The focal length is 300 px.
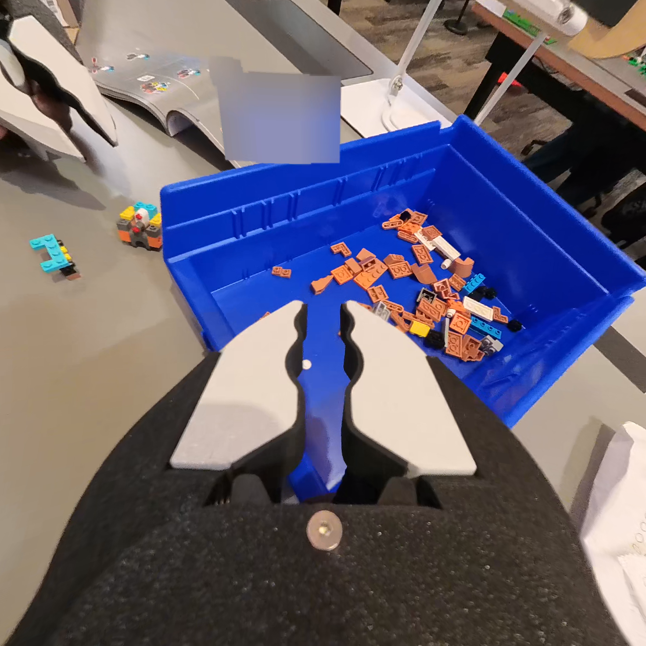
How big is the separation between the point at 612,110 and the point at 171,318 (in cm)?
171.9

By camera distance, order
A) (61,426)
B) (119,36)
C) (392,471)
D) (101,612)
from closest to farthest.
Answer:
(101,612), (392,471), (61,426), (119,36)

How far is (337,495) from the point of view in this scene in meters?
0.205

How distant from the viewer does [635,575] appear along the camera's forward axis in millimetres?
194

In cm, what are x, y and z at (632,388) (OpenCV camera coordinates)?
(32.0, 6.8, 30.5)

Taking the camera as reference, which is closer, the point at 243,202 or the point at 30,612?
the point at 30,612

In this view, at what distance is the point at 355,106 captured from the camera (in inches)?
16.92

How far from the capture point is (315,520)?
0.052 m

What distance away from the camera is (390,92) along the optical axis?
450 millimetres

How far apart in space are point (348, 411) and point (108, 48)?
55.6 centimetres

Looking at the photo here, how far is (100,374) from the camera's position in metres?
0.214

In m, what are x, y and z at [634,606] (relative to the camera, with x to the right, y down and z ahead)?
(0.199, 0.182, 0.189)

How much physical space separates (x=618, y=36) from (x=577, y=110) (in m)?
1.336

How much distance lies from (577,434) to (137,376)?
1.239ft

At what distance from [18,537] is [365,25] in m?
3.573

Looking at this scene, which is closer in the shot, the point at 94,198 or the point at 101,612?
the point at 101,612

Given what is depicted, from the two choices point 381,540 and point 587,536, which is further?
point 587,536

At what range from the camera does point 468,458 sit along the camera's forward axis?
2.60 inches

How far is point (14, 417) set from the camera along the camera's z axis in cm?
19.3

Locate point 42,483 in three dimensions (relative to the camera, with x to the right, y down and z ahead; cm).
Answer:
(-17.1, 9.8, 18.1)

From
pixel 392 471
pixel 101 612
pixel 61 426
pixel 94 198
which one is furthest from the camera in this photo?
pixel 94 198

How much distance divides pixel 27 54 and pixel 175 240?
0.575ft

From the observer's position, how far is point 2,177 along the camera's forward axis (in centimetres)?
26.9
